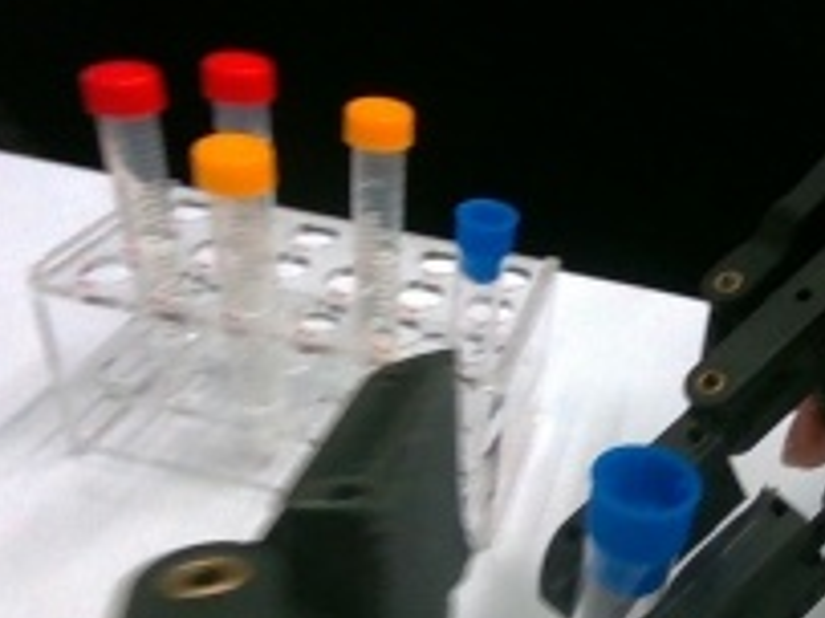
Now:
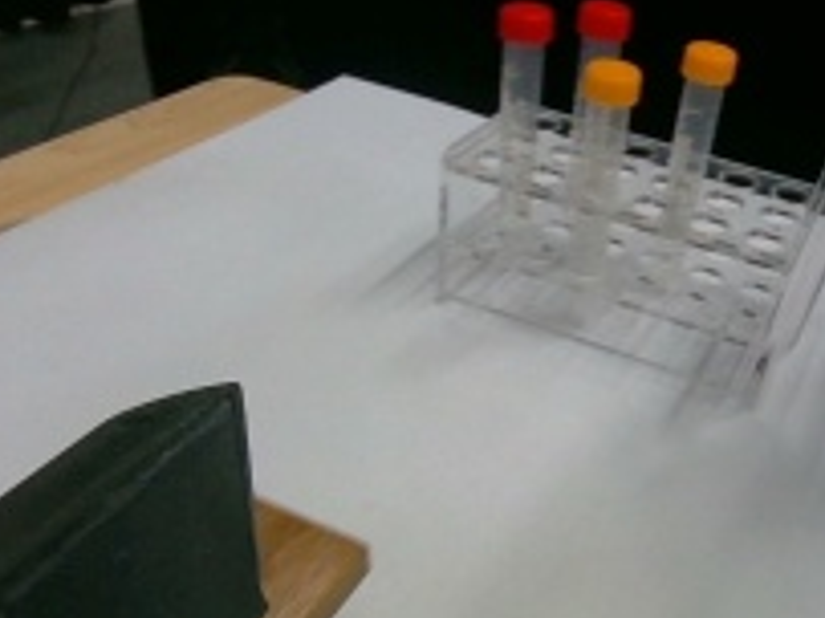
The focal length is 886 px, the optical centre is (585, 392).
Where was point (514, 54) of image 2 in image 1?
[115, 132]
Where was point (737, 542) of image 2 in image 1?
out of view
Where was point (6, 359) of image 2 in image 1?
out of view
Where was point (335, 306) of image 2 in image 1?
out of view
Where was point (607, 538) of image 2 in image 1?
out of view
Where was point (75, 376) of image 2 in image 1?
out of view
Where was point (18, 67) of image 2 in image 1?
out of view
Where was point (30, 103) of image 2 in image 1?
out of view
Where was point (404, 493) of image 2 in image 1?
out of view
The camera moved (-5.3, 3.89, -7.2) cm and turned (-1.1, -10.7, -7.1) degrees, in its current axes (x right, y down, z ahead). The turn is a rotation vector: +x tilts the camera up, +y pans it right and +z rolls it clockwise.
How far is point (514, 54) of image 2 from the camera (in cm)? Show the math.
Same point in image 1: (115, 132)
Lens distortion: small
With the camera's turn undone = (115, 132) rotated by (1.1, 10.7, 7.1) degrees = (341, 90)
Parallax in x = 341 - 514 = -173 px
Pixels from centre = 341 - 585 = -244 px
Depth = (focal length × move right - pixels from centre × move ahead) / parallax = (886 × (-5.3) - (-244) × (-7.2)) / (-173) = (-4695.8 - 1756.8) / (-173) = -6452.6 / (-173) = 37.3 cm
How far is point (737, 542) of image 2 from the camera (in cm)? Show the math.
Same point in image 1: out of view, so can't triangulate
Depth by eye ≈ 31.6 cm
